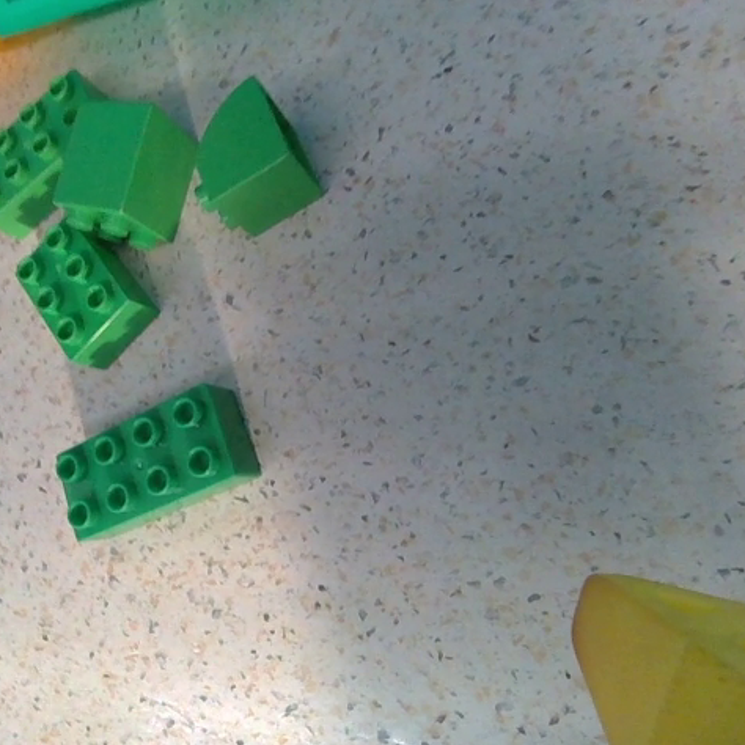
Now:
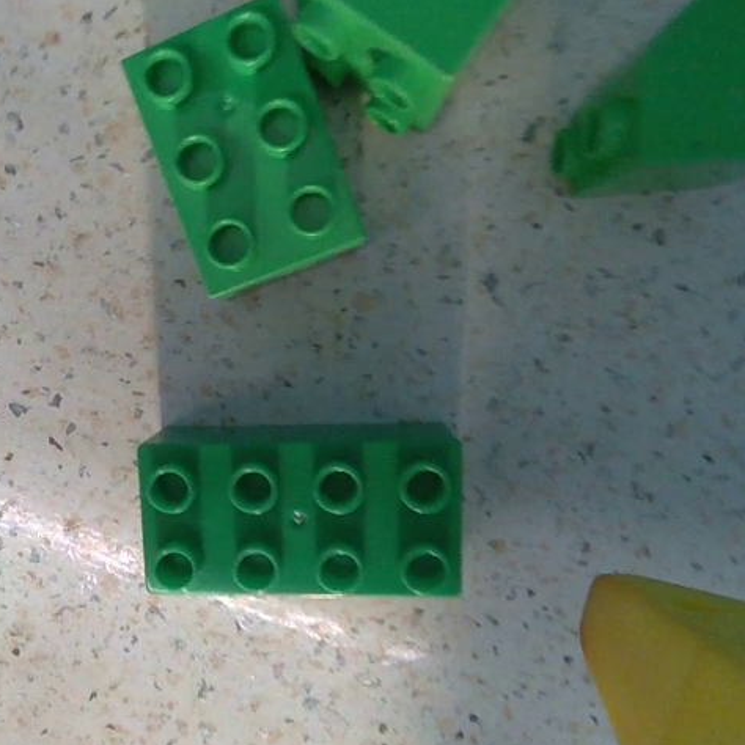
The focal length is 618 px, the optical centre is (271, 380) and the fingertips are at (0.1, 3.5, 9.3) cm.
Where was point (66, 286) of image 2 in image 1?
[32, 398]
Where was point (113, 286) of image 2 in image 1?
[53, 388]
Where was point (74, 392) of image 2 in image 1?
[46, 455]
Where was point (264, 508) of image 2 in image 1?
[113, 459]
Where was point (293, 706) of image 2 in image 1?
[207, 620]
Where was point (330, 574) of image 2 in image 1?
[152, 484]
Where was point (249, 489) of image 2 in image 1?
[107, 454]
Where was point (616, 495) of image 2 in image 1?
[347, 391]
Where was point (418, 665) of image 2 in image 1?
[272, 559]
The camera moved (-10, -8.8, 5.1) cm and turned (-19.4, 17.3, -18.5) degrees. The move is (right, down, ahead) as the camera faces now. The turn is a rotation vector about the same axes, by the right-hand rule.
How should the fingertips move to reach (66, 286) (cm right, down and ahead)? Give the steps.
Same point in image 1: (32, 398)
Lens distortion: small
Without the rotation = (32, 398) rotated by (19.4, -17.3, 18.5) degrees = (-202, 28)
Parallax in x = -202 - 66 = -268 px
Pixels from centre = -202 - 271 = -473 px
Depth = (focal length * move right - pixels from centre * move ahead) / parallax = (618 * (-10) - (-473) * 5.1) / (-268) = (-6180 - (-2412.3)) / (-268) = -3767.7 / (-268) = 14.1 cm
Right of the camera = (x - centre x) * depth / focal length = (66 - 271) * 14.1 / 618 = -4.7 cm
Down from the camera = (y - centre y) * depth / focal length = (286 - 380) * 14.1 / 618 = -2.1 cm
From the fingertips = (right, down, depth) - fingertips = (-4.7, -2.1, 14.1) - (0.1, 3.5, 9.3) = (-4.8, -5.6, 4.8) cm
Would closing now pinch that exact spot? no
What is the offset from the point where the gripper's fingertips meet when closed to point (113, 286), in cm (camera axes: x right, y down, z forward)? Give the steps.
Same point in image 1: (53, 388)
Lens distortion: small
Without the rotation = (53, 388) rotated by (19.4, -17.3, 18.5) degrees = (-168, 27)
Parallax in x = -168 - 113 = -281 px
Pixels from centre = -168 - 271 = -439 px
Depth = (focal length * move right - pixels from centre * move ahead) / parallax = (618 * (-10) - (-439) * 5.1) / (-281) = (-6180 - (-2238.9)) / (-281) = -3941.1 / (-281) = 14.0 cm
Right of the camera = (x - centre x) * depth / focal length = (113 - 271) * 14.0 / 618 = -3.6 cm
Down from the camera = (y - centre y) * depth / focal length = (286 - 380) * 14.0 / 618 = -2.1 cm
From the fingertips = (right, down, depth) - fingertips = (-3.6, -2.1, 14.0) - (0.1, 3.5, 9.3) = (-3.7, -5.6, 4.7) cm
Would closing now pinch that exact spot? no
